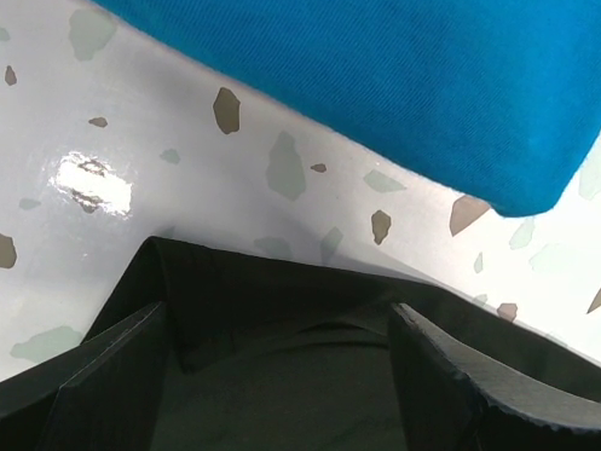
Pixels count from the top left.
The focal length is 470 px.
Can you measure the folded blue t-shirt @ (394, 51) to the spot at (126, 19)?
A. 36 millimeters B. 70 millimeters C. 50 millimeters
C
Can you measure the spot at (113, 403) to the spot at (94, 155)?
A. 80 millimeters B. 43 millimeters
A
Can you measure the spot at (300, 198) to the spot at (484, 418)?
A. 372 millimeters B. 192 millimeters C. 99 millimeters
C
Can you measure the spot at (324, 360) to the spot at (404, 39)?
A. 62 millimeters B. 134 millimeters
B
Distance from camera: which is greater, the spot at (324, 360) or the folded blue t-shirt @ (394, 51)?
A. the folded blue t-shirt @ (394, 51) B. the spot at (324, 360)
B
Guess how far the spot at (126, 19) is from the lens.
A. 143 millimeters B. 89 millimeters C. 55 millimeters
B
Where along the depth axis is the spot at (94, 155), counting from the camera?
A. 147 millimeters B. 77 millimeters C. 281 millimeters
A
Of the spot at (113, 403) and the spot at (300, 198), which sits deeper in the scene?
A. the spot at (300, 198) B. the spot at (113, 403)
A
